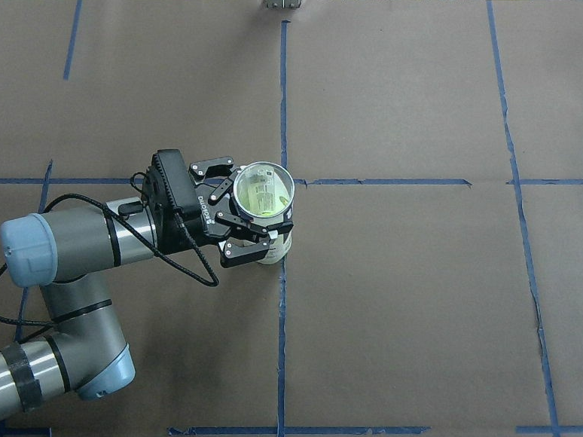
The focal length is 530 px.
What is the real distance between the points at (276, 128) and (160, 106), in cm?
21.4
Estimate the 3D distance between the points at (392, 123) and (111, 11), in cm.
58.4
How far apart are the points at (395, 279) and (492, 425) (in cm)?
25.2
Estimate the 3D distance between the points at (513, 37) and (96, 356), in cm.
92.7
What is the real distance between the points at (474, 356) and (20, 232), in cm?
63.6
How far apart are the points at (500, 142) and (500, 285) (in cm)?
26.9
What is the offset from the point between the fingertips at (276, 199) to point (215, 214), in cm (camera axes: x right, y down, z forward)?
-7.3, 2.3, -5.2
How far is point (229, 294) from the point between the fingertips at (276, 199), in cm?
20.4
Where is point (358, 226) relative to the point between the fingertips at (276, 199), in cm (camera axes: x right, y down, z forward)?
12.9, 3.0, 16.7
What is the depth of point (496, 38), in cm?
101.1
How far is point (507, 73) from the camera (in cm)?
97.7
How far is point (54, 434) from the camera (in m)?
0.75
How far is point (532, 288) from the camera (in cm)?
83.1
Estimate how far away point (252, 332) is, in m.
0.81
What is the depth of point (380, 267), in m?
0.85
